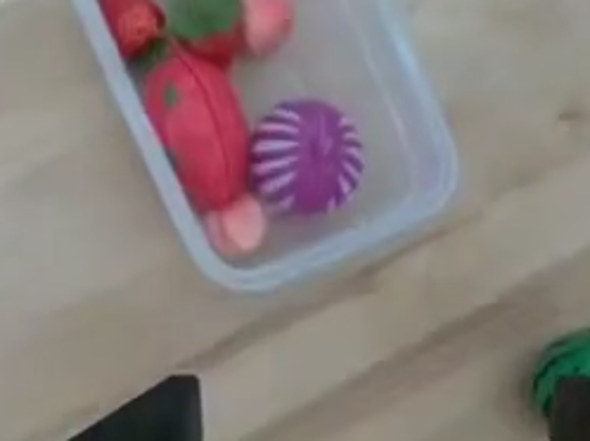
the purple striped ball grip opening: 5.1 cm
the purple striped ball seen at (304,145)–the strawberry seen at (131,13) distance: 9.8 cm
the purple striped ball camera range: 35.2 cm
